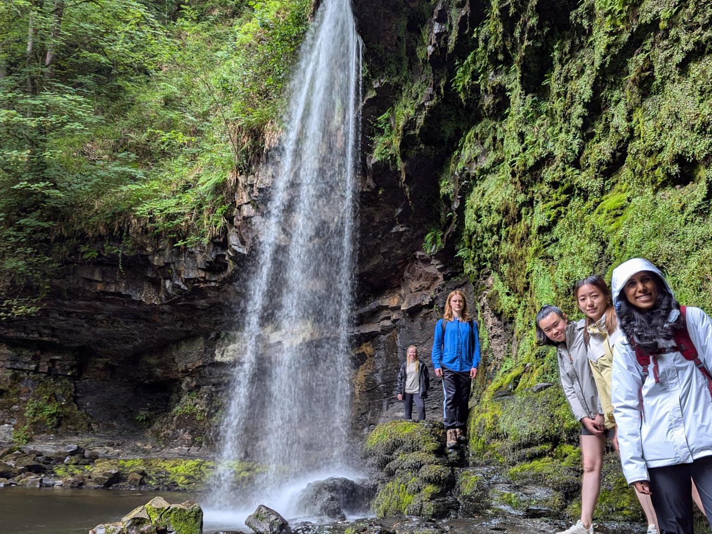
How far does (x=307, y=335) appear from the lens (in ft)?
46.9

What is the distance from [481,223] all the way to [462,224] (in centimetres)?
128

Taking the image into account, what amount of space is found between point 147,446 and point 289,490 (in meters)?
9.23

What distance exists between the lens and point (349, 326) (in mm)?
14277

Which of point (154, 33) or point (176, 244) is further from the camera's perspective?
point (154, 33)

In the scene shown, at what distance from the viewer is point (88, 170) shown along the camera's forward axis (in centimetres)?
1575

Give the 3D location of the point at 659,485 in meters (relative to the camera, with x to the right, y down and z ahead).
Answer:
(1.41, 1.02, 2.34)

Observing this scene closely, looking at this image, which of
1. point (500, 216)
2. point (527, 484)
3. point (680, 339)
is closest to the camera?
point (680, 339)

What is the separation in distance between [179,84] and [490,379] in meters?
15.1

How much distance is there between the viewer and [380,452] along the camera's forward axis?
7.78 meters

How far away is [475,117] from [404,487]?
6.82 m

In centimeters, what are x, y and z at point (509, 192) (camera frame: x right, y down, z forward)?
(248, -119, 850)

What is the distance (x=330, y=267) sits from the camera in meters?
13.6

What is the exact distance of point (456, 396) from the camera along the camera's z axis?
23.8 feet

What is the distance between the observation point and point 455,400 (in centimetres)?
726

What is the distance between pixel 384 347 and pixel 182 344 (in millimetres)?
7953

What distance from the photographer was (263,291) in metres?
14.5

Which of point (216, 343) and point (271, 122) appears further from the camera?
point (216, 343)

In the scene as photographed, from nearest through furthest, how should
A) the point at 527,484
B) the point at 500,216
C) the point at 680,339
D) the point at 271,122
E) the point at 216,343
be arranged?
the point at 680,339
the point at 527,484
the point at 500,216
the point at 271,122
the point at 216,343

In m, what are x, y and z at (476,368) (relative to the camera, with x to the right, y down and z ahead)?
(1.72, 1.45, 7.38)

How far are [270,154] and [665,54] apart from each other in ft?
31.0

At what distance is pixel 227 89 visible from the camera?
15635 millimetres
